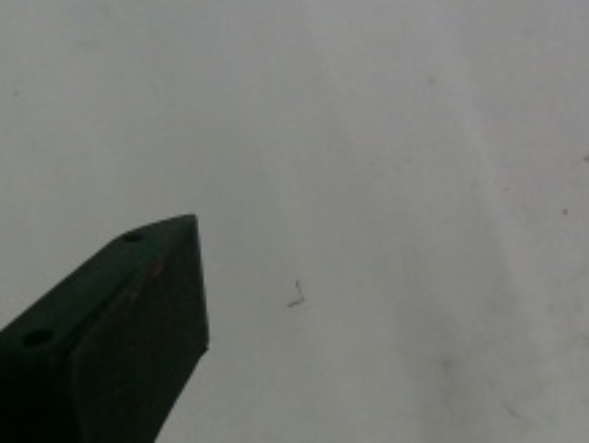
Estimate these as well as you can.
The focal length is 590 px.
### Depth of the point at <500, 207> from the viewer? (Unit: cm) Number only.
18.4

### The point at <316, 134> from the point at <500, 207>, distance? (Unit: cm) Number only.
6.5

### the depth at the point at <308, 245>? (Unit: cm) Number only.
19.6

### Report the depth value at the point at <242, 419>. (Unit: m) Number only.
0.204

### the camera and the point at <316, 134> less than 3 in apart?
No

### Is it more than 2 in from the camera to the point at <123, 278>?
Yes

